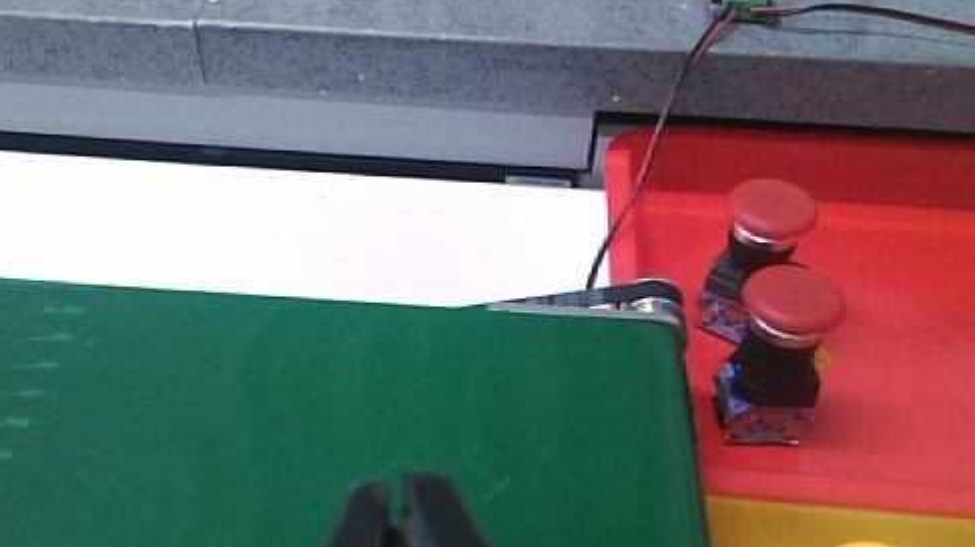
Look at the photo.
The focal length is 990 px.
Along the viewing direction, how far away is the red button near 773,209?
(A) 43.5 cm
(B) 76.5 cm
A
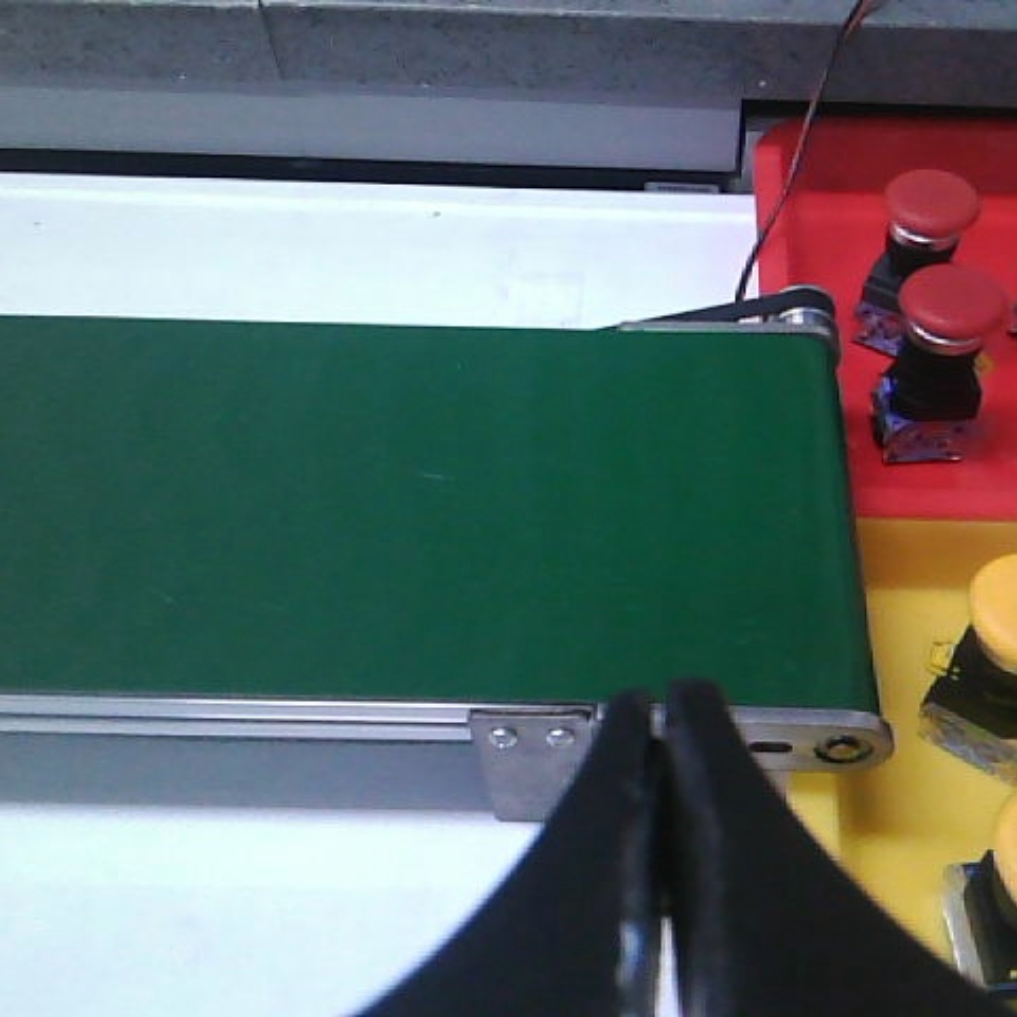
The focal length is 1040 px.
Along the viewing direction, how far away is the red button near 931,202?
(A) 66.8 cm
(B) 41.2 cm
B
